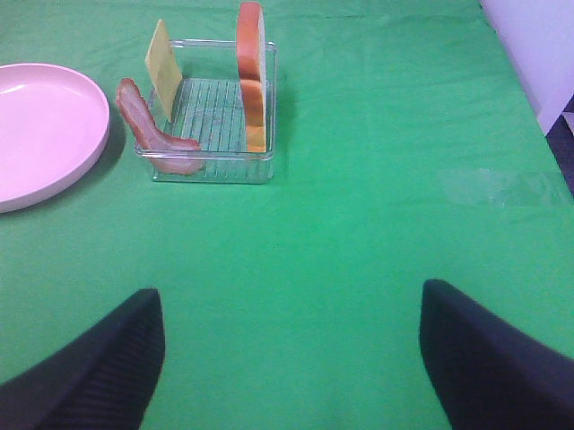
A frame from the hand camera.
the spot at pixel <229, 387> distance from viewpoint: 13 inches
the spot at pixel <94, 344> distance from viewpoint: 3 inches
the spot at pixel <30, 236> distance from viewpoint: 16 inches
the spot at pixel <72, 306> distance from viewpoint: 15 inches
